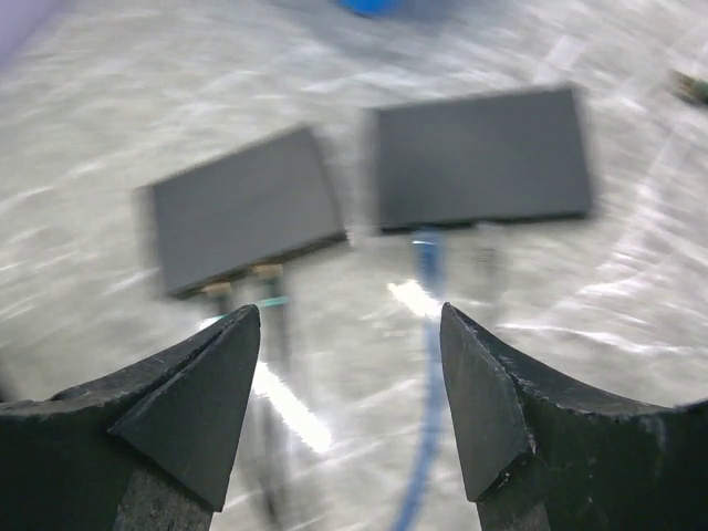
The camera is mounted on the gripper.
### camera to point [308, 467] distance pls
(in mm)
300

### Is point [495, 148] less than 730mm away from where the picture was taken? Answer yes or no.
Yes.

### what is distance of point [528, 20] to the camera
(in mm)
366

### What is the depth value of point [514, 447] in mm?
74

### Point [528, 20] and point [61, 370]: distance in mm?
490

